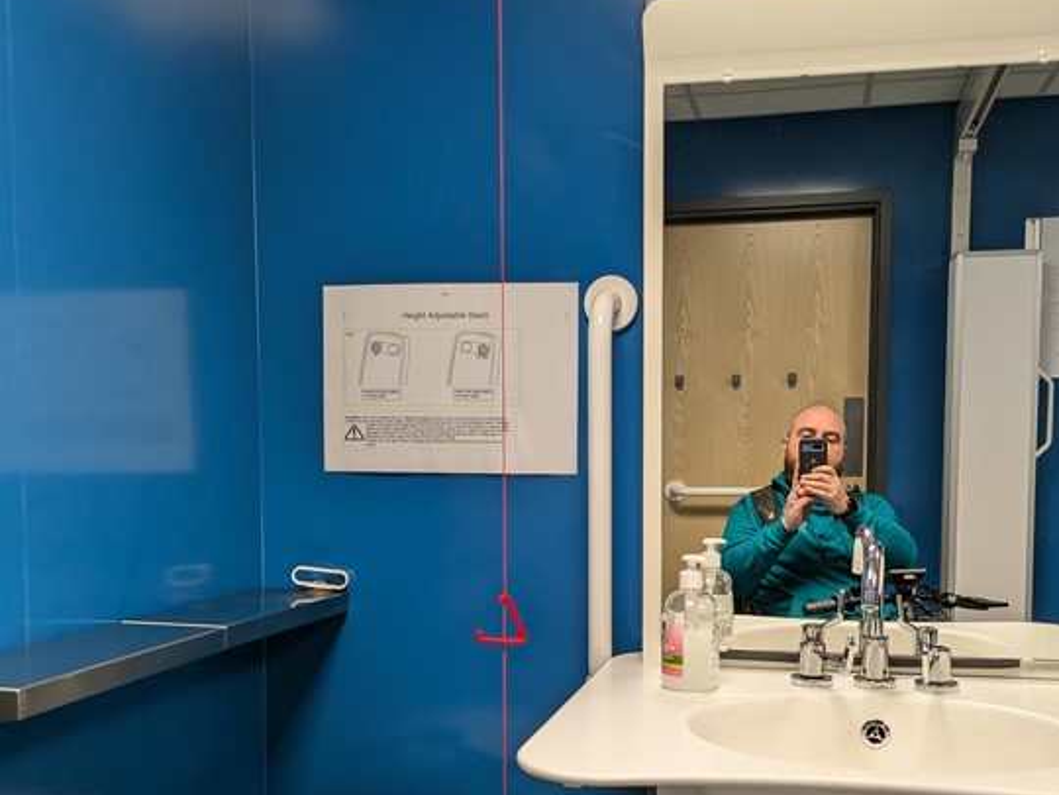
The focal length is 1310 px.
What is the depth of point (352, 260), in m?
1.707
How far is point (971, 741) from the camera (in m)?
1.387
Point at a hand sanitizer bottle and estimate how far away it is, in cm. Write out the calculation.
Position in the image: (691, 633)
Opposite edges: (689, 554), (691, 689)
Span in pixels = √((691 - 689)² + (689 - 554)²) = 135 px
Real span ≈ 15.0 cm
Distance from the camera = focal length · real span / span in pixels = 1310 · 15.0 / 135 = 145.6 cm
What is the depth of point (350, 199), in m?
1.703
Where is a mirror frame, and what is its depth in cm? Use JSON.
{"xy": [901, 48], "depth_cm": 148.5}
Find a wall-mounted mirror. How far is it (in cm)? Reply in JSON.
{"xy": [903, 279], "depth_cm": 150.5}
